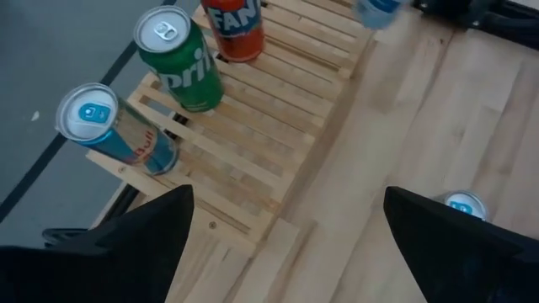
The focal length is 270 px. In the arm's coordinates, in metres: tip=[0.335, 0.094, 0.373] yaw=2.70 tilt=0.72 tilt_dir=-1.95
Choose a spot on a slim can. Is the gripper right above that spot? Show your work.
Slim can: at (98, 121)
Spot straight below the gripper: (291, 246)
Offset right in the picture: about -0.155 m
Offset up in the picture: about 0.082 m
Picture right, in the arm's axes = (cos(yaw), sin(yaw)) = (cos(2.70), sin(2.70)) = (-0.904, 0.427)
Picture up, in the arm's axes = (-sin(yaw), cos(yaw)) = (-0.427, -0.904)
Move = offset right * picture right + offset up * picture up = -0.155 * (-0.904, 0.427) + 0.082 * (-0.427, -0.904) = (0.105, -0.140) m
Target = tip + move = (0.335, 0.094) + (0.105, -0.140) = (0.440, -0.046) m
Length of the move = sqrt(0.105^2 + (-0.140)^2) = 0.175 m
Lined up (within 0.02 m)? 0.175 >= 0.02, so no
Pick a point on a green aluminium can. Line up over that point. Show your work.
Green aluminium can: at (169, 37)
Spot straight below the gripper: (291, 246)
Offset right in the picture: about -0.109 m
Offset up in the picture: about 0.169 m
Picture right, in the arm's axes = (cos(yaw), sin(yaw)) = (cos(2.70), sin(2.70)) = (-0.904, 0.427)
Picture up, in the arm's axes = (-sin(yaw), cos(yaw)) = (-0.427, -0.904)
Move = offset right * picture right + offset up * picture up = -0.109 * (-0.904, 0.427) + 0.169 * (-0.427, -0.904) = (0.026, -0.199) m
Target = tip + move = (0.335, 0.094) + (0.026, -0.199) = (0.361, -0.105) m
Length of the move = sqrt(0.026^2 + (-0.199)^2) = 0.201 m
Lined up before moving (within 0.02 m)? 0.201 >= 0.02, so no
